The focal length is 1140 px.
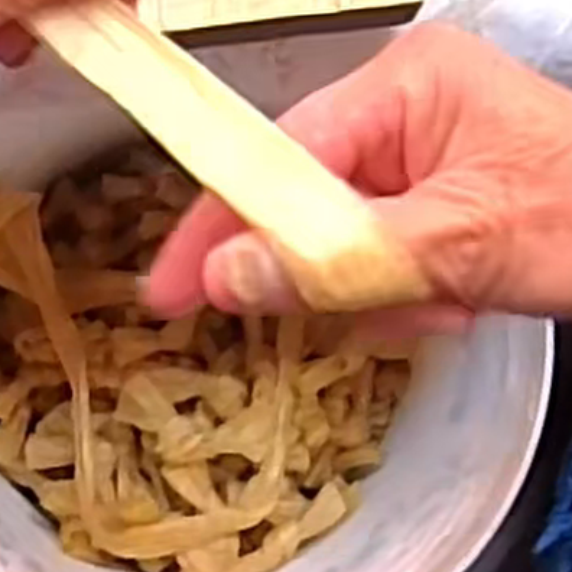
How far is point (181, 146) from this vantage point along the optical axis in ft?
0.770

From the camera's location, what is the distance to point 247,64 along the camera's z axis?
35.5cm

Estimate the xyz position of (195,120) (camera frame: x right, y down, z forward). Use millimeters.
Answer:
(-19, -35, 236)

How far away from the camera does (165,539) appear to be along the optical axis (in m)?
0.537

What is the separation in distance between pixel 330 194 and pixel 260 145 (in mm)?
18

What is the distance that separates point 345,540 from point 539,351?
0.475ft

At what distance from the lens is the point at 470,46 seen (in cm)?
25.0

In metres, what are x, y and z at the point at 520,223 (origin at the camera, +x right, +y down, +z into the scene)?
(0.048, -0.013, 0.234)

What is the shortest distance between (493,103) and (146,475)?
1.204ft

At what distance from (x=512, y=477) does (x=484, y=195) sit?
23.3cm

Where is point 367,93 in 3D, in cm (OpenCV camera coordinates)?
(1.8, -4.2, 24.7)

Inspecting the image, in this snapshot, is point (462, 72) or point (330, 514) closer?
point (462, 72)

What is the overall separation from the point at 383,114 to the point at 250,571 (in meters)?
0.337

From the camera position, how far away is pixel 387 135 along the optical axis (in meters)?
0.247

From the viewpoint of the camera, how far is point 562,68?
0.368 metres

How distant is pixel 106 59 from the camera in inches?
9.56

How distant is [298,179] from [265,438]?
0.309 m

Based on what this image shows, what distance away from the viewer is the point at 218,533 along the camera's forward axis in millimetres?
543

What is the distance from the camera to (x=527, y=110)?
0.783 ft

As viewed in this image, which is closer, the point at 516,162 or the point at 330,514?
the point at 516,162
